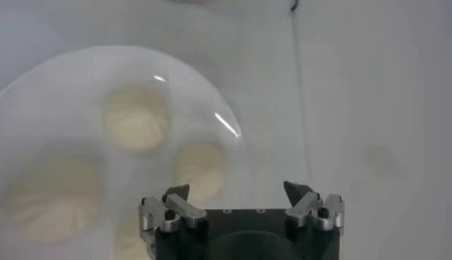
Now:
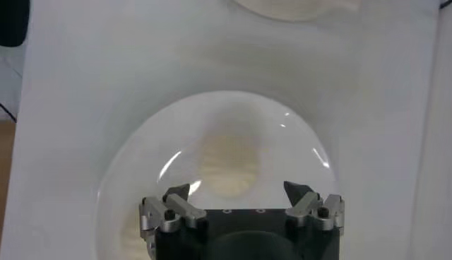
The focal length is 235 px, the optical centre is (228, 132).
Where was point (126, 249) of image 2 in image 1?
[20, 212]
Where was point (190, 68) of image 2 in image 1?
[91, 20]
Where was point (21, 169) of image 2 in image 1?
out of view
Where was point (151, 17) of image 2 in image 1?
out of view
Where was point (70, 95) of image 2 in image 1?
out of view
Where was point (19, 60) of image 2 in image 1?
out of view
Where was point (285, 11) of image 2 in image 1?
out of view
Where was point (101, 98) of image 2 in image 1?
out of view
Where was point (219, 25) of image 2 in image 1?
out of view
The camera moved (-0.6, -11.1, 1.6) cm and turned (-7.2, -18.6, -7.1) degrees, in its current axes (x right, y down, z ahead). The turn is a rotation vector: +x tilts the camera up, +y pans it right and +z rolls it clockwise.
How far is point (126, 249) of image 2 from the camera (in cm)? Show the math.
In image 1: (20, 212)
Lens distortion: small
Corrected for the turn = (20, 212) rotated by (7.2, 18.6, 7.1) degrees = (127, 152)
Disparity in y = 152 - 249 = -97 px
Pixels from centre = 152 - 132 = 20 px
Depth = (focal length * move down - pixels from centre * move ahead) / disparity = (235 * (-11.1) - 20 * 1.6) / (-97) = (-2608.5 - 32) / (-97) = -2640.5 / (-97) = 27.2 cm
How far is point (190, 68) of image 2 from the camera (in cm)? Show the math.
In image 1: (91, 20)
Lens distortion: small
Corrected for the turn = (91, 20) rotated by (7.2, 18.6, 7.1) degrees = (189, -14)
Disparity in y = -14 - 68 = -82 px
Pixels from centre = -14 - 132 = -146 px
Depth = (focal length * move down - pixels from centre * move ahead) / disparity = (235 * (-11.1) - (-146) * 1.6) / (-82) = (-2608.5 - (-233.6)) / (-82) = -2374.9 / (-82) = 29.0 cm
